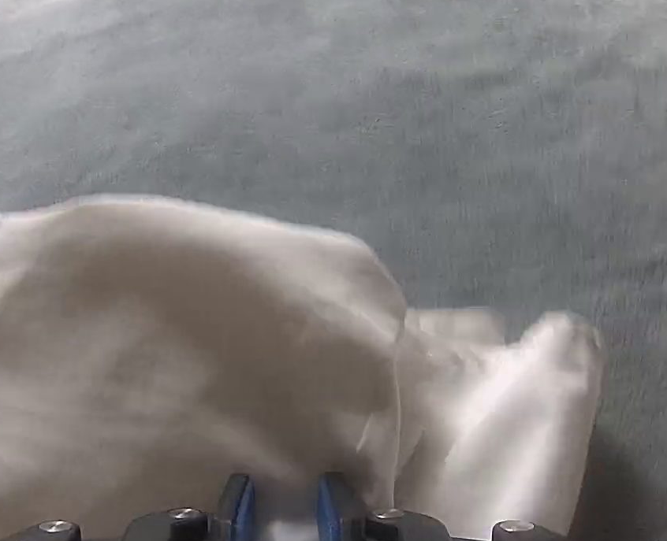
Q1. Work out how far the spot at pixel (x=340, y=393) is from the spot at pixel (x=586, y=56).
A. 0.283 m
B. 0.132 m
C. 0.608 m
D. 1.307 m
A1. A.

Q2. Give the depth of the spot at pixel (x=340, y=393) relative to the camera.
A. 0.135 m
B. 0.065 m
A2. A.

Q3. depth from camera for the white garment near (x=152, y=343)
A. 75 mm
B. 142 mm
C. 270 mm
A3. B.

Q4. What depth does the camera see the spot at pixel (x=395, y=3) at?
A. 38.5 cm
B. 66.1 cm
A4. A.

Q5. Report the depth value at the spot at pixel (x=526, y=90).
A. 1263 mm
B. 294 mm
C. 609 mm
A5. B.

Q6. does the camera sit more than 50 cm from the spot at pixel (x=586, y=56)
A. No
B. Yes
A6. A.

